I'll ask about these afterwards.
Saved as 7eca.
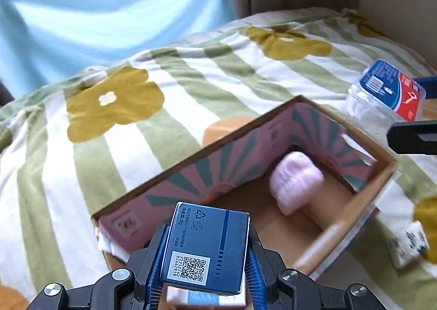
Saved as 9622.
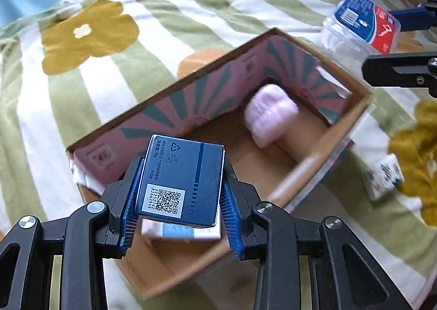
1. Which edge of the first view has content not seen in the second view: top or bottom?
top
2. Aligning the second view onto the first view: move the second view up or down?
down
